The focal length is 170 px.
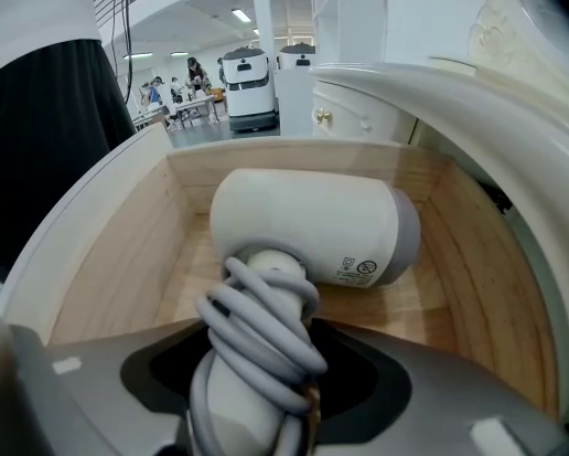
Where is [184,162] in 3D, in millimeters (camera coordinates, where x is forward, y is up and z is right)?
(135, 62, -91)

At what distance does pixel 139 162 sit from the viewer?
9.7 cm

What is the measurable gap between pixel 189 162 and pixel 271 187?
0.316 ft

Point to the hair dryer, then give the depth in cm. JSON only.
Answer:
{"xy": [301, 228], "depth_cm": 9.4}

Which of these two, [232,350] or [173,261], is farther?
[173,261]

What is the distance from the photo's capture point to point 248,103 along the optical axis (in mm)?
1824

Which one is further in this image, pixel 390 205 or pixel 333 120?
pixel 333 120

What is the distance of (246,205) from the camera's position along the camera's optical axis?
0.094m

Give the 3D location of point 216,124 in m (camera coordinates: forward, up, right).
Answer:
(2.580, 1.860, -1.144)

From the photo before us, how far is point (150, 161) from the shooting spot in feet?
0.354

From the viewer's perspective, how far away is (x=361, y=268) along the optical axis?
10.0cm

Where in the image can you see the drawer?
(131,263)

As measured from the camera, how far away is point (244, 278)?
0.072 m

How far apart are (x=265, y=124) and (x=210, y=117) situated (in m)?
1.466

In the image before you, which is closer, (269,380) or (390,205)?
(269,380)

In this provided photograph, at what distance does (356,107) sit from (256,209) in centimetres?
22.0

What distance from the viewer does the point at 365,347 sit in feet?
0.177

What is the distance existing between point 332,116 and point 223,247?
0.329 metres

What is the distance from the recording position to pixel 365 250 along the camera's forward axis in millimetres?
86
